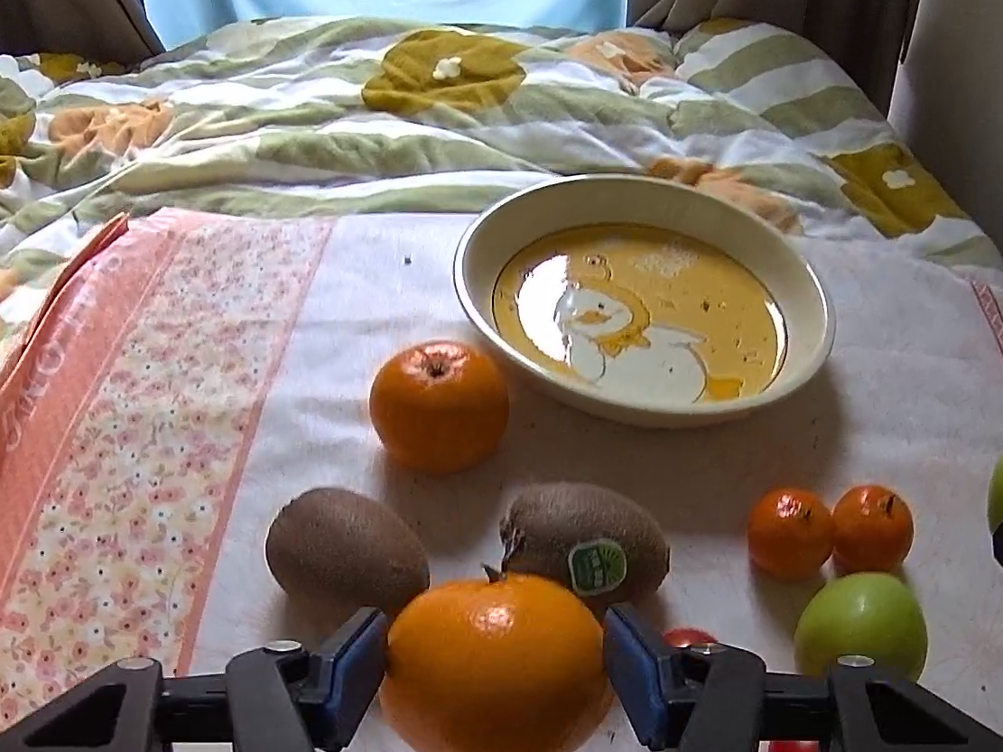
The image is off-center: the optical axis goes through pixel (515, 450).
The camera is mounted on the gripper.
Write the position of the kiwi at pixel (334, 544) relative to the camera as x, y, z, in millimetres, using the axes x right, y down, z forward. [-58, 27, 235]
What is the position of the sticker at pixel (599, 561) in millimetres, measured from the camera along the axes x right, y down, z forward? [35, 32, 229]
